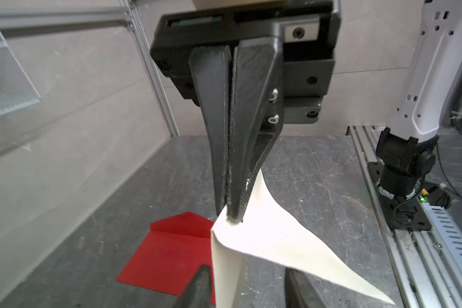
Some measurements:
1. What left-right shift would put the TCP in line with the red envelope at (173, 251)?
Lining my fingers up with the red envelope at (173, 251) takes a sideways move of 15.1 centimetres to the left.
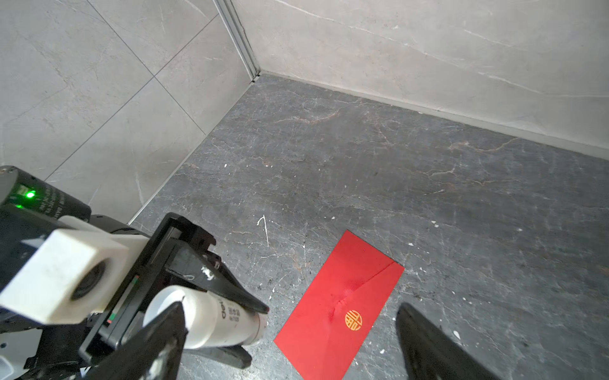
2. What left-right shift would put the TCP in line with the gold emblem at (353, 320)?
Lining my fingers up with the gold emblem at (353, 320) takes a sideways move of 10.0 centimetres to the right.
